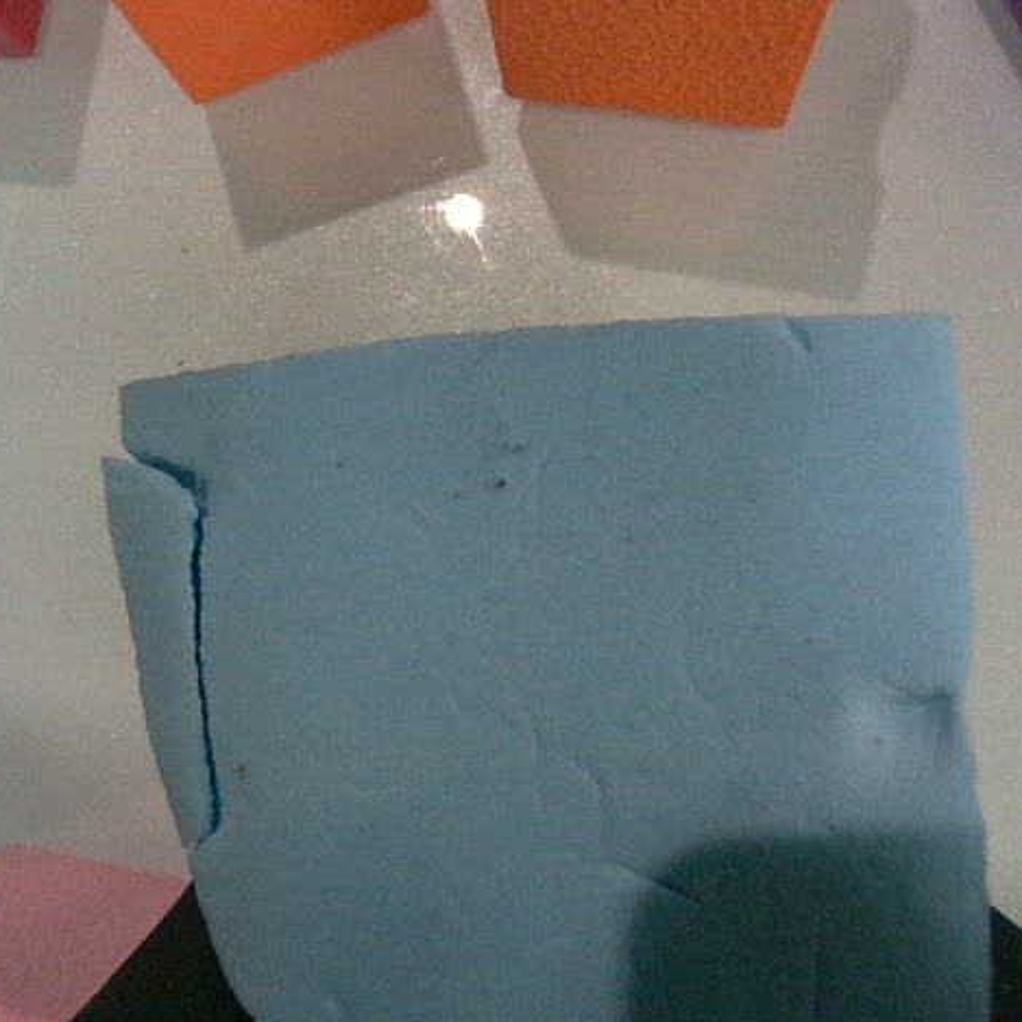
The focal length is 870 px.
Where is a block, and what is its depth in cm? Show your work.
Pixel: (552, 641)
Edges: (146, 710), (967, 667)
Apparent size = √((967 − 146)² + (710 − 667)²) = 822 px
Real size ≈ 5.8 cm
Depth = focal length × real size / apparent size = 870 × 5.8 / 822 = 6.1 cm
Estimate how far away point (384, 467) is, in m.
0.062
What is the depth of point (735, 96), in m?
0.169
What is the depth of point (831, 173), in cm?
17.6
